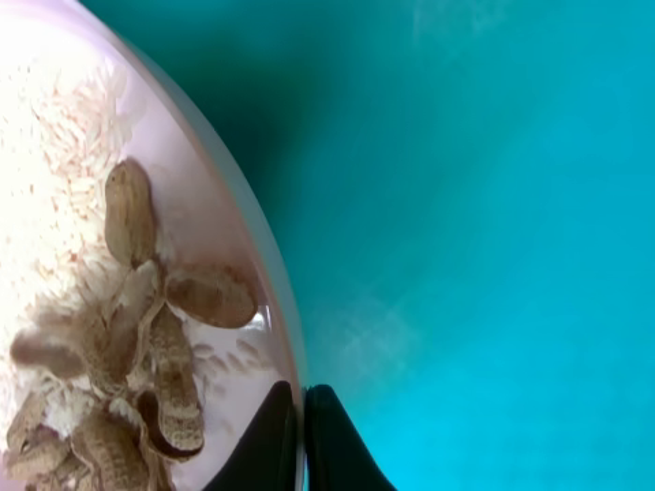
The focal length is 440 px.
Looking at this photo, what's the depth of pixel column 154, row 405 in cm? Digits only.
12.4
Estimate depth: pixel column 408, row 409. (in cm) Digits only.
18.3
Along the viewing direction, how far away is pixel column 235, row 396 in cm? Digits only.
12.6
